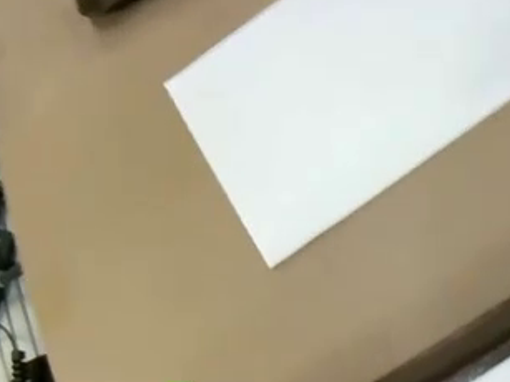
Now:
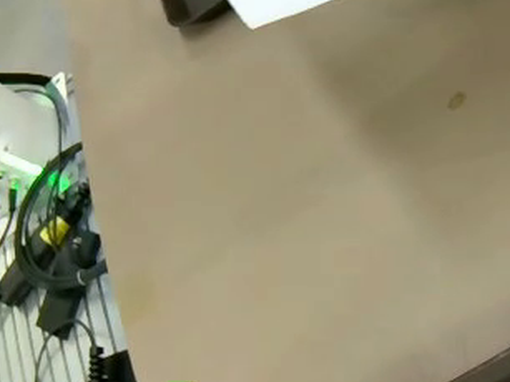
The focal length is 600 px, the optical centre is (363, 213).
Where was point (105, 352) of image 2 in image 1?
[27, 357]
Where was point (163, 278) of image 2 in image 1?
[79, 280]
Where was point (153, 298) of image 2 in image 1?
[70, 301]
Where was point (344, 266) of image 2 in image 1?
[262, 264]
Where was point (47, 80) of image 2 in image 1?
out of view
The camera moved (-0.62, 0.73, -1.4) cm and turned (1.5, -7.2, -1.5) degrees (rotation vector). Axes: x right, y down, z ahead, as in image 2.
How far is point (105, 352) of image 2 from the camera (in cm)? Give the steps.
Match in image 1: (27, 357)
Lens distortion: too large to triangulate
Estimated depth ≈ 68.7 cm
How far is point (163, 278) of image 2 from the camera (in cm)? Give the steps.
Match in image 1: (79, 280)
Lens distortion: too large to triangulate
Estimated depth ≈ 51.5 cm
